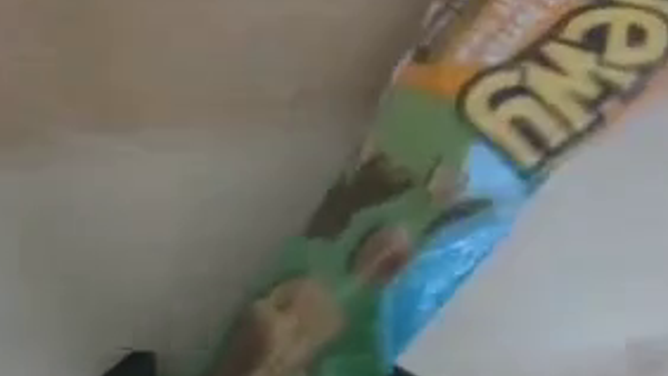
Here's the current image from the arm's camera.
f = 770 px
the spot at (114, 247) z distance from camera - 10.2 centimeters.
the spot at (100, 95) observed depth - 9.6 centimeters.
Distance (the spot at (190, 202), the spot at (114, 247)) - 1.2 centimeters.
the spot at (259, 159) distance from the spot at (609, 313) - 6.9 centimeters.
nearest pick (the spot at (259, 159), the spot at (609, 313)) - The spot at (259, 159).
